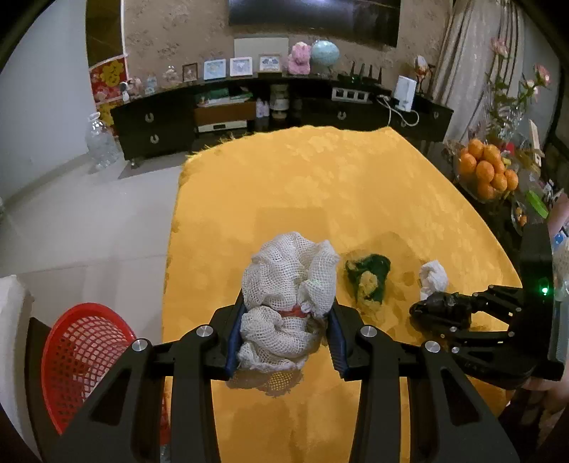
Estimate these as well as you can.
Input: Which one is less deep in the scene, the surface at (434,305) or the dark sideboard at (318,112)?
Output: The surface at (434,305)
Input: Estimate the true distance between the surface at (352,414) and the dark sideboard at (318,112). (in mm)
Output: 1297 millimeters
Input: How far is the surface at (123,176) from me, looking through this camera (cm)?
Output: 107.5 centimeters
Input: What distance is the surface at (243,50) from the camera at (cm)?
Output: 107.1 centimeters
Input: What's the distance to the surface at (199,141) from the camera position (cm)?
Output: 115.6 centimeters
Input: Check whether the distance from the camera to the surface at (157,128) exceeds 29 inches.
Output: Yes
